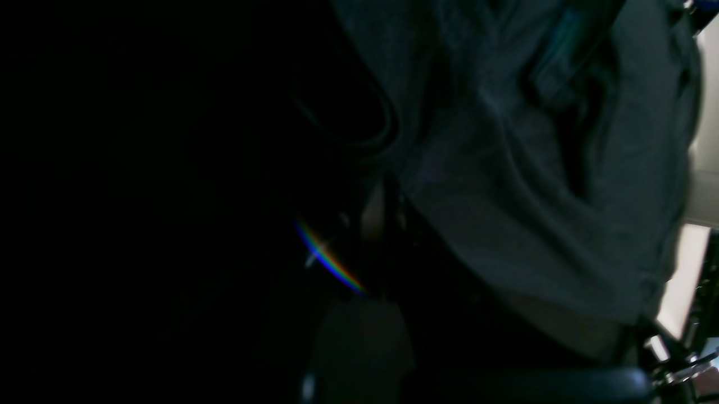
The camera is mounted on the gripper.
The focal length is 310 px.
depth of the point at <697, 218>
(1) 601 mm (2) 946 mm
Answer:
1
